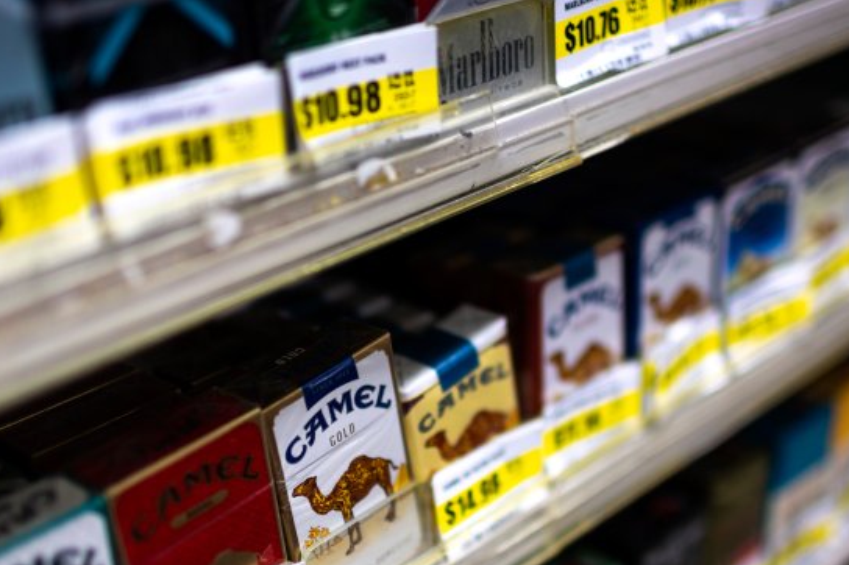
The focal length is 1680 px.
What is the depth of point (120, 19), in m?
0.414
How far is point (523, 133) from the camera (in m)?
0.516
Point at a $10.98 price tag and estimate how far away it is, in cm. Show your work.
Position in the image: (364, 83)
Edges: (292, 106), (436, 58)
Size in pixels = sqrt((436 - 292)^2 + (106 - 58)^2) = 152 px
Physical size ≈ 4.2 cm
Depth = focal length * physical size / size in pixels = 1680 * 4.2 / 152 = 46.4 cm
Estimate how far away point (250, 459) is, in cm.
49.5
